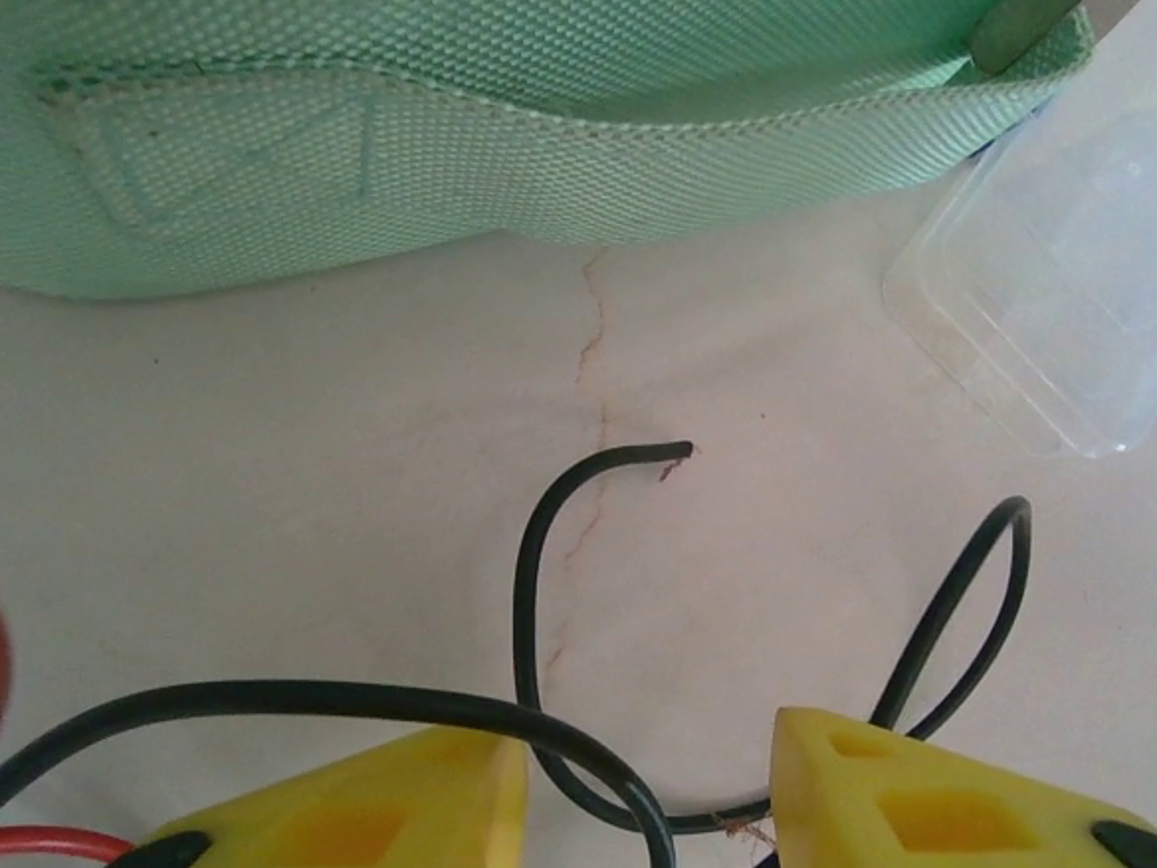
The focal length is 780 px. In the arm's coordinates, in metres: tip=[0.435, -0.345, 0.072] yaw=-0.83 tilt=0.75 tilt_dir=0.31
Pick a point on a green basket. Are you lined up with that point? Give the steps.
Green basket: pixel (205, 133)
Where the gripper would land if lowered straight down: (550, 711)
Offset right in the image ≈ -0.052 m
Offset up in the image ≈ 0.064 m
Image right, in the arm's axes = (cos(yaw), sin(yaw)) = (cos(-0.83), sin(-0.83)) = (0.675, -0.738)
Image up, in the arm's axes = (-sin(yaw), cos(yaw)) = (0.738, 0.675)
Move = offset right · image right + offset up · image up = -0.052 · (0.675, -0.738) + 0.064 · (0.738, 0.675) = (0.012, 0.082) m
New position = tip + move = (0.435, -0.345) + (0.012, 0.082) = (0.447, -0.263) m
Length of the move = √(0.012² + 0.082²) = 0.083 m
Lined up (within 0.02 m)? 0.083 ≥ 0.02, so no
